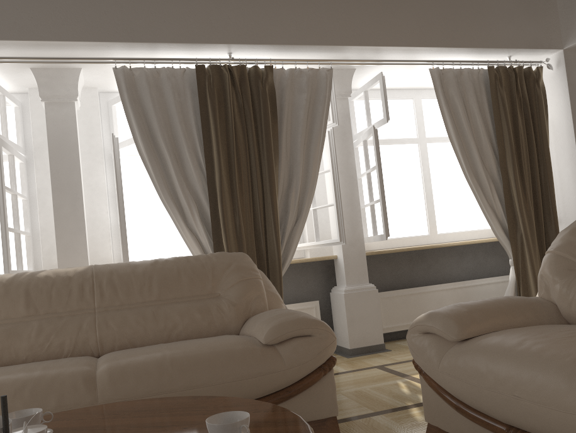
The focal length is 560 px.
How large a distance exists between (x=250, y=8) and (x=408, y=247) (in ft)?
7.87

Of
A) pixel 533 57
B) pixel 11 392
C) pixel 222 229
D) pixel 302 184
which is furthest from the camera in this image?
pixel 533 57

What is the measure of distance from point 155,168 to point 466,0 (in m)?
2.76

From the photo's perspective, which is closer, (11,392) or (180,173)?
(11,392)

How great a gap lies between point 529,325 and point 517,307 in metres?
0.08

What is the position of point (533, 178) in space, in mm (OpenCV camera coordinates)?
(2025, -316, 4603)

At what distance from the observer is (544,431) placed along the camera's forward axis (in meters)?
1.60

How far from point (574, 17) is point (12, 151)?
14.5 feet

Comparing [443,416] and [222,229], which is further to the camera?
[222,229]

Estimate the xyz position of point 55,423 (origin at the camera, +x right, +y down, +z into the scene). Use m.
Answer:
(-0.72, 0.64, 1.71)

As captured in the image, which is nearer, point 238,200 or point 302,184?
point 238,200

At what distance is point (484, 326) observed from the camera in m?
2.11

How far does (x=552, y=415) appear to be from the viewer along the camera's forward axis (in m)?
1.56

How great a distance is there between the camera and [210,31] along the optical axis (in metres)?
3.78

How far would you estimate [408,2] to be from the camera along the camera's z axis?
14.0 feet

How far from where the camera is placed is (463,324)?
2102 mm

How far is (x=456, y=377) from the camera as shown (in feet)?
6.54

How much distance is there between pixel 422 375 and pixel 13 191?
300 cm

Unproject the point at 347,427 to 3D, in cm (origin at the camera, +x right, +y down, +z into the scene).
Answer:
(28, 99, 262)

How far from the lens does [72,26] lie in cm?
351

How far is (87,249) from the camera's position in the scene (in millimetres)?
3909

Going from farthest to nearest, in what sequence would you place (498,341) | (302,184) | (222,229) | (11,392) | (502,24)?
(502,24)
(302,184)
(222,229)
(11,392)
(498,341)

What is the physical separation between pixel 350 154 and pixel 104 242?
2065mm
